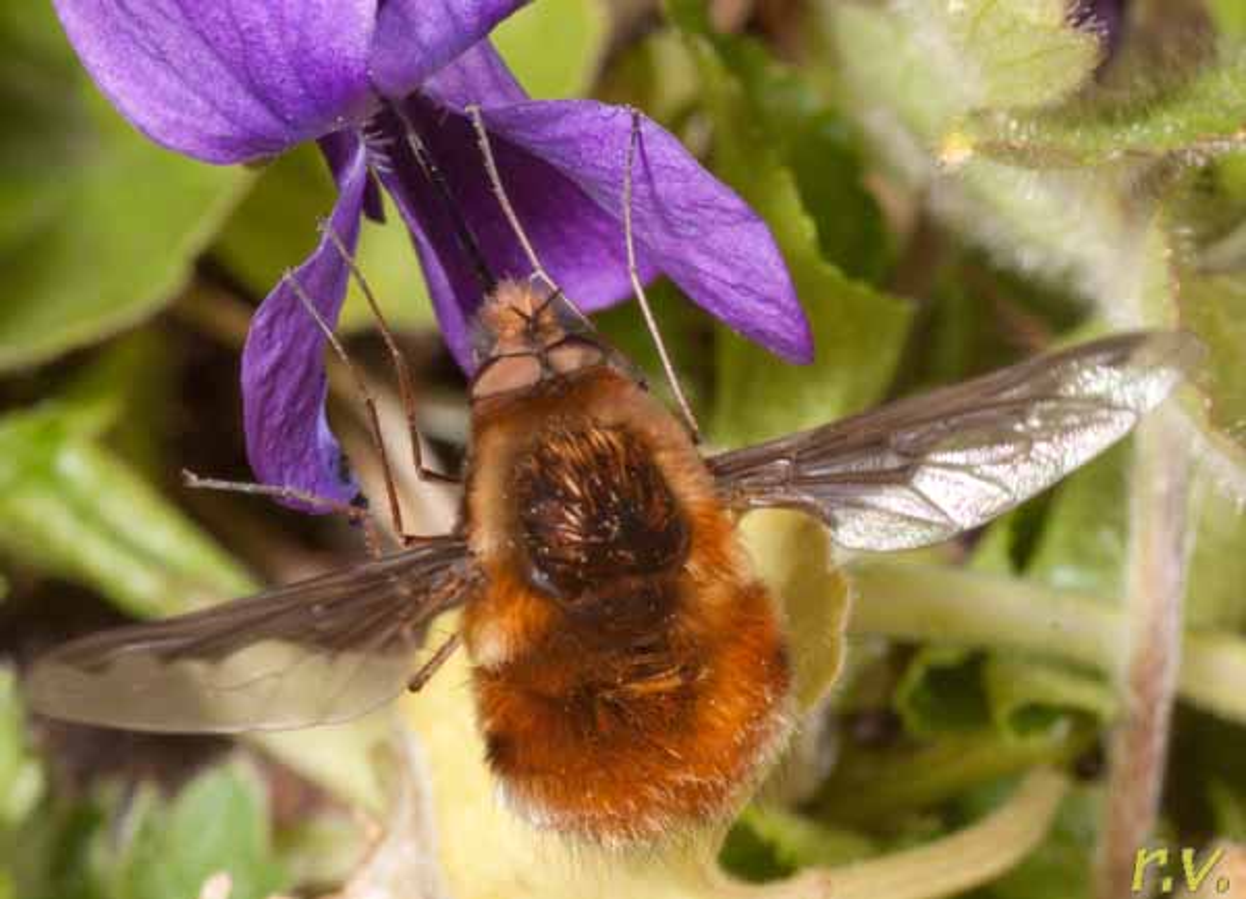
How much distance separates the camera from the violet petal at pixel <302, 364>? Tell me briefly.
Looks like 6.8 centimetres.
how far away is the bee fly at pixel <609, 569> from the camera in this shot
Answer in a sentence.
I'd say 6.2 centimetres.
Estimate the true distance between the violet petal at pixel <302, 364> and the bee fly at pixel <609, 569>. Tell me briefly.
Best guess: 1.0 centimetres.
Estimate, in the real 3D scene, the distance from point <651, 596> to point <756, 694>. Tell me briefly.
Just about 0.4 centimetres.
